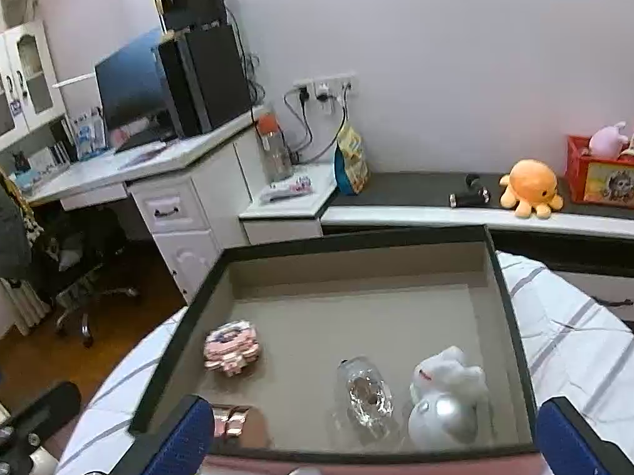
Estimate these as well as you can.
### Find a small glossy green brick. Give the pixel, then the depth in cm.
I can't tell, because I don't see any small glossy green brick.

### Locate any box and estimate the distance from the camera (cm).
(505, 301), 28.6 centimeters

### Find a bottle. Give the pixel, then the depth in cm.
(368, 395), 27.0 centimeters

